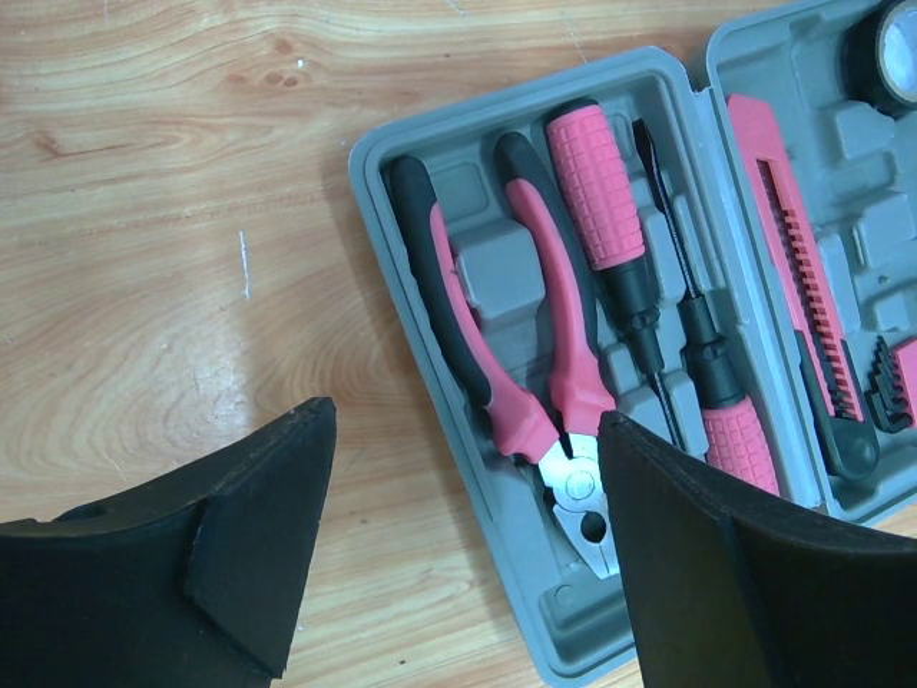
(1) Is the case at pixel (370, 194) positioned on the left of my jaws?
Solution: yes
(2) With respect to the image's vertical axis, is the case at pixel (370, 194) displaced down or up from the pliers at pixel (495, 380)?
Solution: up
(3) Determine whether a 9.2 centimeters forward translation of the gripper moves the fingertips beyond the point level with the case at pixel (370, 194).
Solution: yes
